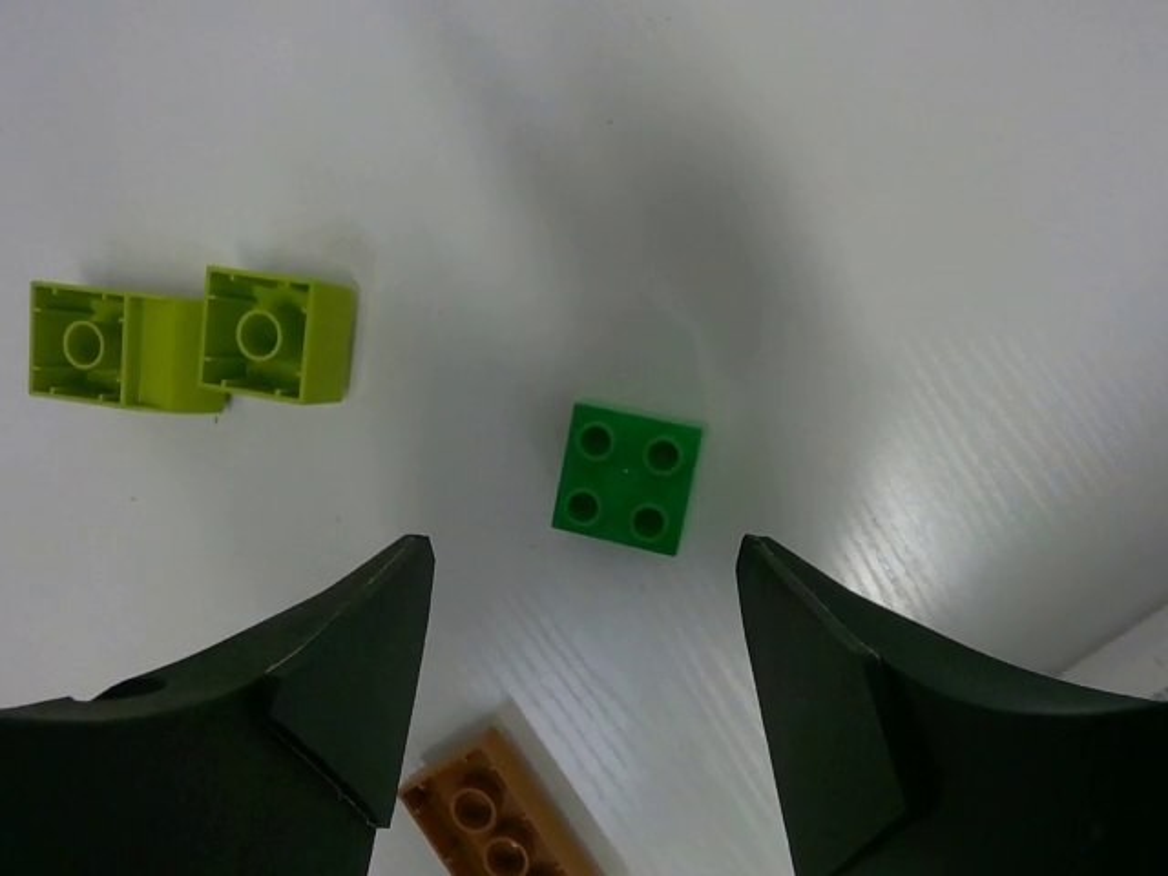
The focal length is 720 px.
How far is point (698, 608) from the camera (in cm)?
18.9
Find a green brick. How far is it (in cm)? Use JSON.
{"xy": [626, 479], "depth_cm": 16.9}
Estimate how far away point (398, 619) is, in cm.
12.0
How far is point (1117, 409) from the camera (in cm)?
16.5
